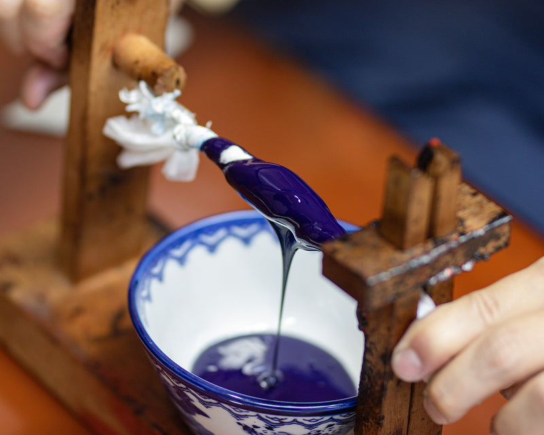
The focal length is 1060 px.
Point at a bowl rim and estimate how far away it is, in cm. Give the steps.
Pixel: (195, 379)
Edge pixels: (156, 242), (285, 414)
Span in the image = sqrt((285 - 156)**2 + (414 - 242)**2) = 215 px
Physical span ~ 9.1 cm
Distance from the camera = focal length * physical span / span in the image = 1060 * 9.1 / 215 = 44.9 cm
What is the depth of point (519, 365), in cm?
40.2
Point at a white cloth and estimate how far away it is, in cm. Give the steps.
Pixel: (151, 147)
Edge pixels: (105, 124), (196, 171)
Span in the image = sqrt((196 - 105)**2 + (171 - 124)**2) = 102 px
Physical span ~ 5.2 cm
Distance from the camera = focal length * physical span / span in the image = 1060 * 5.2 / 102 = 54.0 cm
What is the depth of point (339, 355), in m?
0.56
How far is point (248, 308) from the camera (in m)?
0.59
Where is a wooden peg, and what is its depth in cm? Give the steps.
Pixel: (443, 185)
Edge pixels: (438, 139), (445, 233)
Span in the image = sqrt((445 - 438)**2 + (233 - 139)**2) = 94 px
Physical span ~ 3.6 cm
Distance from the camera = focal length * physical span / span in the image = 1060 * 3.6 / 94 = 40.6 cm
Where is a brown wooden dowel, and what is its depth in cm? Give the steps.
Pixel: (147, 63)
Edge pixels: (115, 42), (183, 87)
Span in the image = sqrt((183 - 115)**2 + (87 - 42)**2) = 82 px
Physical span ~ 4.0 cm
Distance from the camera = focal length * physical span / span in the image = 1060 * 4.0 / 82 = 51.7 cm
